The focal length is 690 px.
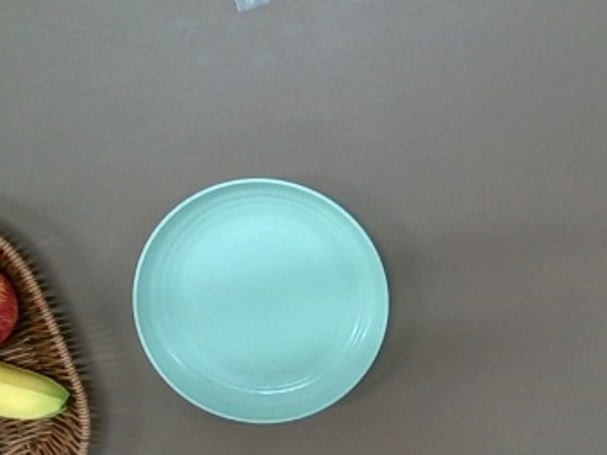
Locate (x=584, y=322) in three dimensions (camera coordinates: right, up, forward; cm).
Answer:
(23.2, -7.8, 55.3)

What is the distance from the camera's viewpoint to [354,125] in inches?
21.08

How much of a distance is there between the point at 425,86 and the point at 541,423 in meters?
0.298

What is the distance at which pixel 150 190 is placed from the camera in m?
0.548

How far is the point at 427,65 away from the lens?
526mm

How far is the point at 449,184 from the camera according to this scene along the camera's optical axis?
540 millimetres

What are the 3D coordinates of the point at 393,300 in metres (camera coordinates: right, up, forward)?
(0.073, -0.060, 0.556)

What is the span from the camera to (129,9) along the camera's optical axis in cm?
52.7

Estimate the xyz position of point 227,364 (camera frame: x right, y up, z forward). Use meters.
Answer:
(-0.062, -0.113, 0.563)

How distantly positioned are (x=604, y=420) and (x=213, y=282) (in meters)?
0.350

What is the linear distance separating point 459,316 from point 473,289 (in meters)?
0.025

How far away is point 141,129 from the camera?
541 millimetres

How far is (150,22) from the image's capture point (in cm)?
52.8

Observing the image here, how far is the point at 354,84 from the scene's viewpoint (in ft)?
1.740

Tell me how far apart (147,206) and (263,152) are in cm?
10.0

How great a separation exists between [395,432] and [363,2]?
34.5 centimetres

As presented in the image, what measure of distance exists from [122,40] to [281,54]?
0.386ft

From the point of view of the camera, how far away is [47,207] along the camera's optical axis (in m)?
0.553
